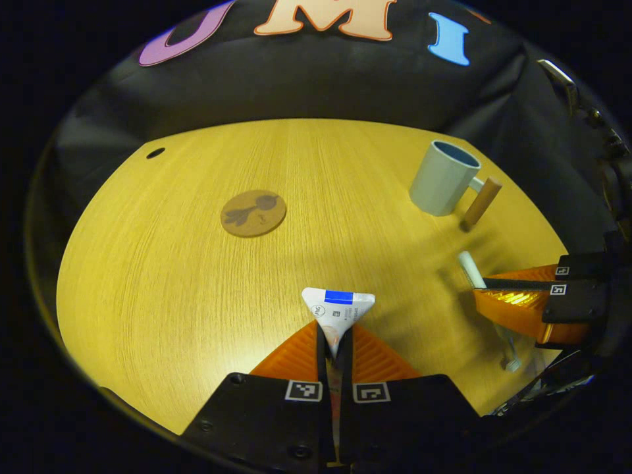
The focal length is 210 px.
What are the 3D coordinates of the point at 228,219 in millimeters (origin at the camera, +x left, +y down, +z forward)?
(116, -26, 260)

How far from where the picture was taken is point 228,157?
1.217 ft

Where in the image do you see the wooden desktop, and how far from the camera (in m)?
[182,276], 0.205 m

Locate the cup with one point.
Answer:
(441, 178)

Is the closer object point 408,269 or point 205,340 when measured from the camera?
point 205,340

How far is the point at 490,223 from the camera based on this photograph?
280 millimetres

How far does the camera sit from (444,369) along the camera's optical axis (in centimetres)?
14.2

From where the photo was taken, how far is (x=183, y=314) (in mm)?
177

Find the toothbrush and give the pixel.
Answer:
(470,270)

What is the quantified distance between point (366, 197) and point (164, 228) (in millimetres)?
303

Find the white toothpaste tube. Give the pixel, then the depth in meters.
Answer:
[338, 309], 0.126 meters

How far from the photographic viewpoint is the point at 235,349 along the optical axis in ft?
0.525

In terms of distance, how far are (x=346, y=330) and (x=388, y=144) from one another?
474 mm

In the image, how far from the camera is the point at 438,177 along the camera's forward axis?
0.758ft

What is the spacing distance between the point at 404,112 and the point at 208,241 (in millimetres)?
635

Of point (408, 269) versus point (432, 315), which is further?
point (408, 269)

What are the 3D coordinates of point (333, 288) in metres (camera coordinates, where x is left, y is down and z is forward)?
(-0.017, 0.059, 0.206)

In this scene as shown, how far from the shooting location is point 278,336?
17.2 cm

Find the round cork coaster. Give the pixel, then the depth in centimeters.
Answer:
[253, 212], 26.8 centimeters

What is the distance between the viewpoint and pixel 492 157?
49.2 cm

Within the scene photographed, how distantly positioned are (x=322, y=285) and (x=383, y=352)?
117 mm

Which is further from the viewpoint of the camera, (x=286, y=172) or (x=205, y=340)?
(x=286, y=172)
